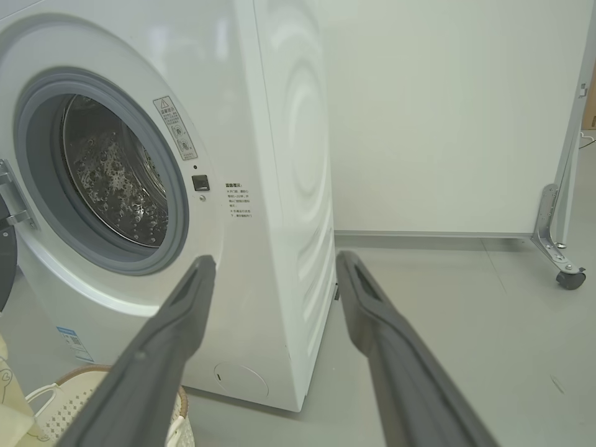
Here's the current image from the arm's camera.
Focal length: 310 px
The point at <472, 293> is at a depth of 0.851 meters.
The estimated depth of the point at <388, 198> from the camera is 0.997 meters.
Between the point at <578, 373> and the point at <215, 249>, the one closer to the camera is the point at <215, 249>.
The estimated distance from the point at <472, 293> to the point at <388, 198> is 0.361 meters.
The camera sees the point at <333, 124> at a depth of 0.929 meters.
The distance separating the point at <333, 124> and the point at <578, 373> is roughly 0.817 meters.
